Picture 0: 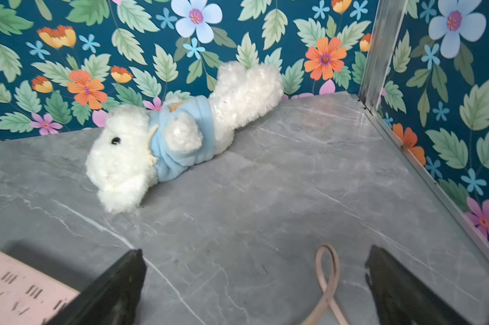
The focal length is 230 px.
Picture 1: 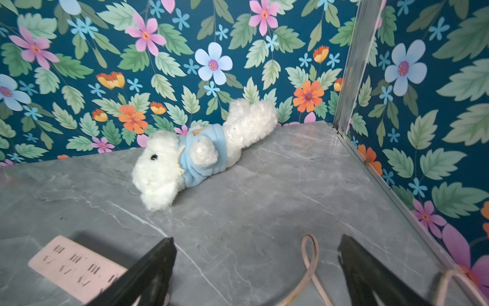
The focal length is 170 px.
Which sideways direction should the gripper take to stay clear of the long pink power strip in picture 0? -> right
